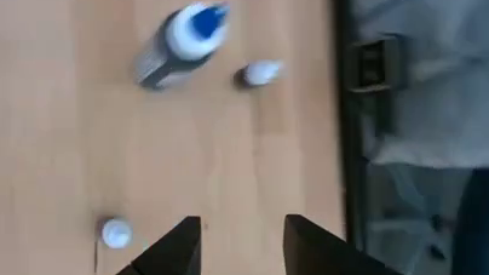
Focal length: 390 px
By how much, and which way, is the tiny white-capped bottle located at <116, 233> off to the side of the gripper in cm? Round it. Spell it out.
left: six centimetres
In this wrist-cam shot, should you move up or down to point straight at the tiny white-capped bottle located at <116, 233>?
down
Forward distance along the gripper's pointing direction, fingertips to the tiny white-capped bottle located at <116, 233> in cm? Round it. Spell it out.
thirteen centimetres
